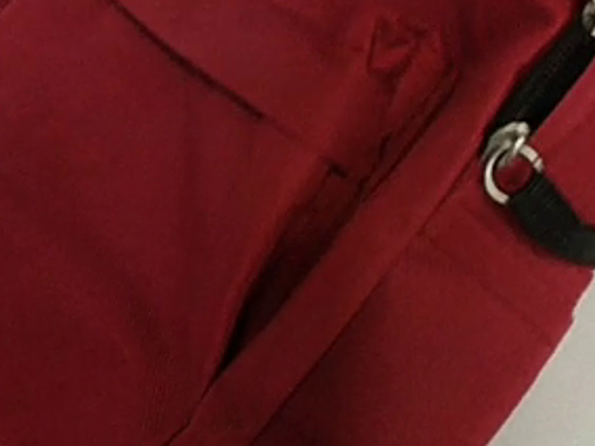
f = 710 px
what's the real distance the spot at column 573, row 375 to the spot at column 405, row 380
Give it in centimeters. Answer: Approximately 6.1 cm
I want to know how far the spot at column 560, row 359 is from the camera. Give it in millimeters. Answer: Approximately 189 mm
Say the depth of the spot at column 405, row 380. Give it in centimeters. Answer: Approximately 15.5 cm
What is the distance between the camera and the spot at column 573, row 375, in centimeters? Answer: Approximately 18.5 cm
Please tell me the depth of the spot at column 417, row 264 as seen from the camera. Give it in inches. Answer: Approximately 6.1 in
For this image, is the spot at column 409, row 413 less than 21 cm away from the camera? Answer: Yes
